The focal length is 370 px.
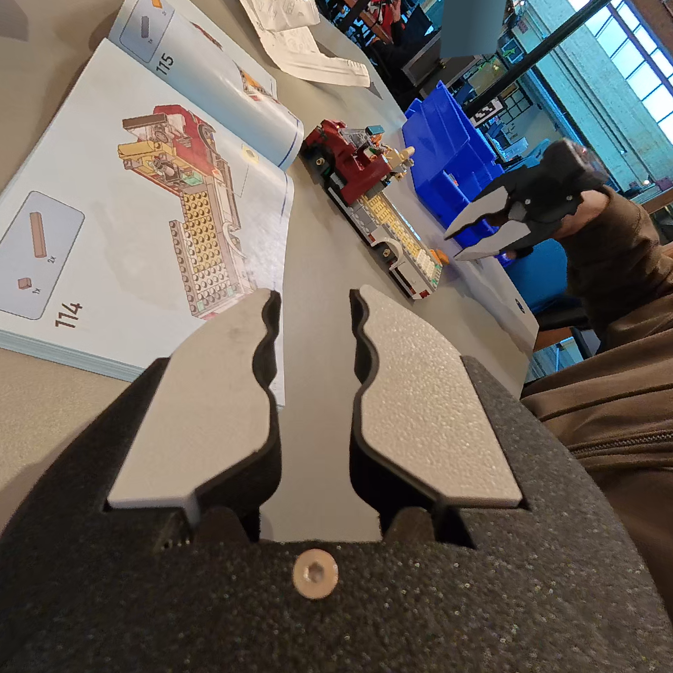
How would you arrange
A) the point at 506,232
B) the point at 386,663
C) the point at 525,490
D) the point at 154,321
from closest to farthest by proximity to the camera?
the point at 386,663, the point at 525,490, the point at 154,321, the point at 506,232

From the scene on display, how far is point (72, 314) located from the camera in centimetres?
12.8

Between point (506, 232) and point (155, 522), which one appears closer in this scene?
point (155, 522)

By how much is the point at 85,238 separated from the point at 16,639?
13.8cm

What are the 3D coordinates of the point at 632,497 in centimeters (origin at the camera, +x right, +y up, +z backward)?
(21.2, -11.4, -28.8)

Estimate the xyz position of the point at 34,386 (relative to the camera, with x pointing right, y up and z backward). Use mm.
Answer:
(-95, -15, -113)

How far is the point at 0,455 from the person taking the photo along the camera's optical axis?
10.0 centimetres

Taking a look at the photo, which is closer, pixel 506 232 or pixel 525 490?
pixel 525 490

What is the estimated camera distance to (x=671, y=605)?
233 mm

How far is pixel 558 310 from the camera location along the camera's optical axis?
1081 mm

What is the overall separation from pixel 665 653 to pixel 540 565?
0.047ft

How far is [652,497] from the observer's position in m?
0.279

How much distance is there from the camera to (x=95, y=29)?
0.204m

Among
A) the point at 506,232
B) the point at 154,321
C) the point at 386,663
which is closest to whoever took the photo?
the point at 386,663

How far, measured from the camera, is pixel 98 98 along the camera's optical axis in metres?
0.168

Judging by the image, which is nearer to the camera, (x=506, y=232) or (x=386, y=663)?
(x=386, y=663)

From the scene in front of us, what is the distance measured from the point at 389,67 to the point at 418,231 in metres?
2.069

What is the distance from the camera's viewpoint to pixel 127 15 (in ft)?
0.621

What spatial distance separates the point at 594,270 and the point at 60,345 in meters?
0.608

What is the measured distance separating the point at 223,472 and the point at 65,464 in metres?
0.029

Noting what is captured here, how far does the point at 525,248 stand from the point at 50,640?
536 mm

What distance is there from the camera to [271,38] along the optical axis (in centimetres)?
39.8

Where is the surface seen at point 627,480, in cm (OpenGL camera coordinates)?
(21.7, -10.7, -29.9)
